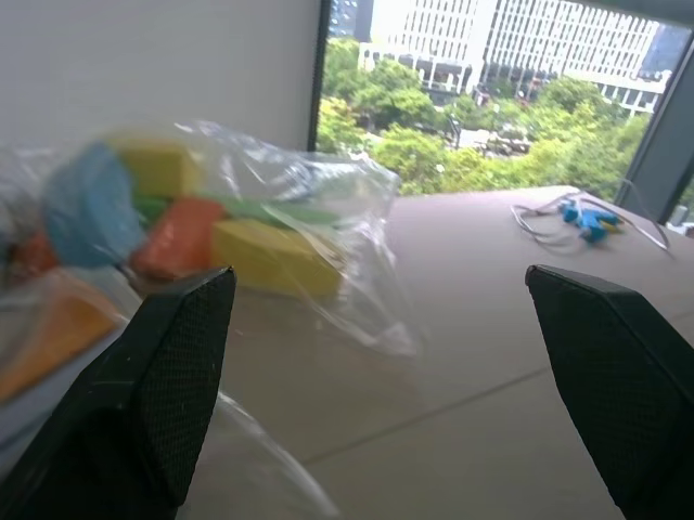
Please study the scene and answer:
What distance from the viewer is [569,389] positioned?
0.277 feet

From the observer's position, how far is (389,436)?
28.5 centimetres

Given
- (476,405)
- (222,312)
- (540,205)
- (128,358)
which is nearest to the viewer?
(128,358)

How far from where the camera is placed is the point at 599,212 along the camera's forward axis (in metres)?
0.73

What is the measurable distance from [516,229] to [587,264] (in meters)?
0.14

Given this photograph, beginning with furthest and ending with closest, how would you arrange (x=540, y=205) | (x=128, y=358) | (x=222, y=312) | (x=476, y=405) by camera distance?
(x=540, y=205) → (x=476, y=405) → (x=222, y=312) → (x=128, y=358)

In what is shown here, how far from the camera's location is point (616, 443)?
2.75 inches

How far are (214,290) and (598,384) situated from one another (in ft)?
0.24

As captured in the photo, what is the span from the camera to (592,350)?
0.250 ft

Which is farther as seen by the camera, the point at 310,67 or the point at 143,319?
the point at 310,67

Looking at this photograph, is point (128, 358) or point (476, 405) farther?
point (476, 405)

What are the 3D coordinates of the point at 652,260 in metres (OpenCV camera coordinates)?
(0.462, -0.002, 0.640)

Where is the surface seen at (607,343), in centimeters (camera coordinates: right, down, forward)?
(4.4, 1.4, 7.2)

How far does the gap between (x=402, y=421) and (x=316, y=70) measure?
73.4 cm

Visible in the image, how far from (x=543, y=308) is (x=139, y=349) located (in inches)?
3.26

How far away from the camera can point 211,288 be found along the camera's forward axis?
0.08m

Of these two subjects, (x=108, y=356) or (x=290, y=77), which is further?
(x=290, y=77)

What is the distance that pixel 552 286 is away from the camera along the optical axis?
93 millimetres

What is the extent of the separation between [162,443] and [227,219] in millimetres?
341

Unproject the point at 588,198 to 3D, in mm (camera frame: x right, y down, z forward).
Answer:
(463, -122, 815)

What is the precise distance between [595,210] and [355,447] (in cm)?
68.0

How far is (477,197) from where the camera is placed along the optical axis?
2.704 ft

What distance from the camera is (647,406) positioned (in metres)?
0.06
